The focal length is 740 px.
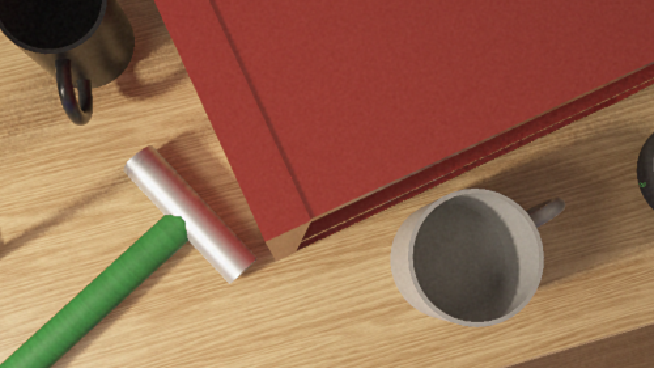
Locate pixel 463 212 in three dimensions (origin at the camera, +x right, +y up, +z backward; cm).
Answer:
(10.2, -2.2, -54.7)

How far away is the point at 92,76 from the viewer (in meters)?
0.52

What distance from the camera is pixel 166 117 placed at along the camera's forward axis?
21.54 inches

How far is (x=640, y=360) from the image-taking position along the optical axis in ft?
4.50

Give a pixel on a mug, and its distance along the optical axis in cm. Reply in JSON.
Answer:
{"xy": [471, 256], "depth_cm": 54.3}

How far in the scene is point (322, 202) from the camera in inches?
8.68

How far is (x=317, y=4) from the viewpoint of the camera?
0.747 ft

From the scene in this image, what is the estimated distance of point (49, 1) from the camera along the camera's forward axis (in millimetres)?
535

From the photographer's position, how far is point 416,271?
1.771 feet

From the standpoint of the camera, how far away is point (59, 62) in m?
0.47
